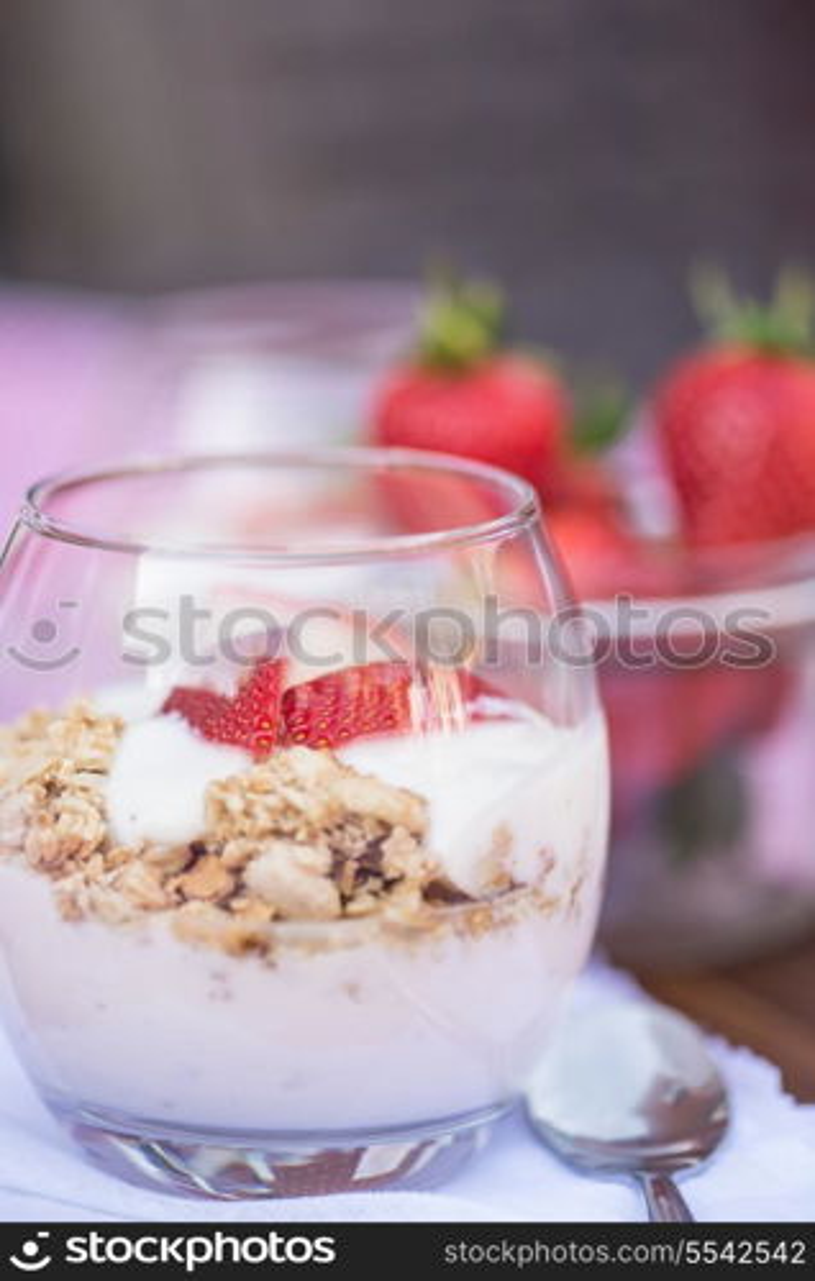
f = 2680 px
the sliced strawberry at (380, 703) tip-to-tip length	2.8 cm.
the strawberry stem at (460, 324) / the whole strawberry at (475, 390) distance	1.7 cm.
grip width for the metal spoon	2.7 cm.
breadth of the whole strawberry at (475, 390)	3.5 cm.
